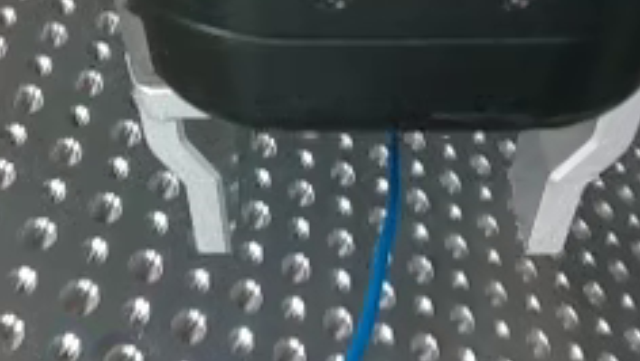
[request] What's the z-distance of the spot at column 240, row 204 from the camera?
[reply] 9.6in
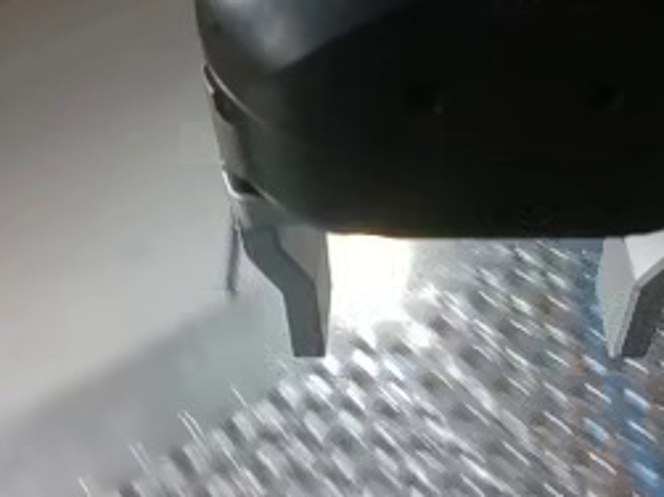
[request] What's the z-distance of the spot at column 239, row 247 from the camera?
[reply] 14.7in
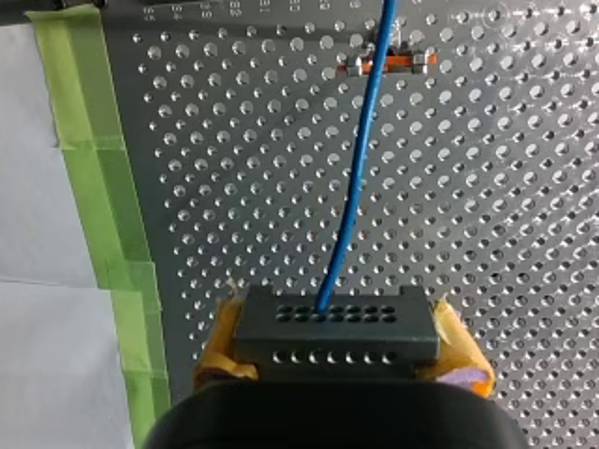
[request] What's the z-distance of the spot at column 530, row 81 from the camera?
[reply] 14.8in
